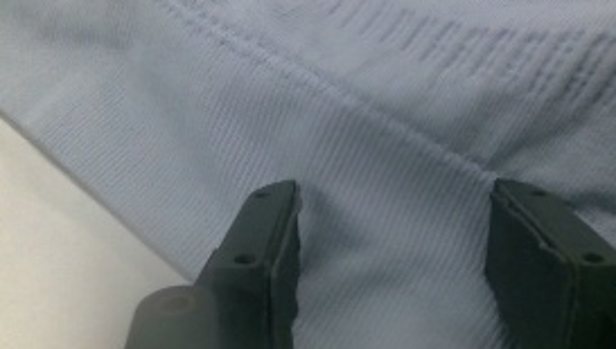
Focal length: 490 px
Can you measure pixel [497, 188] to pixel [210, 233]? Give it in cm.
6.2
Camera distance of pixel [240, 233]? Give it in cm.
8.1
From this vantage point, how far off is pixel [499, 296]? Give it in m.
0.087
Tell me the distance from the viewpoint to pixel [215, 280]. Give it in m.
0.071
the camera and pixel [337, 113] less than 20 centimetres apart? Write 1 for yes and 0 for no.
1
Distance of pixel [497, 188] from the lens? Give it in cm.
9.1
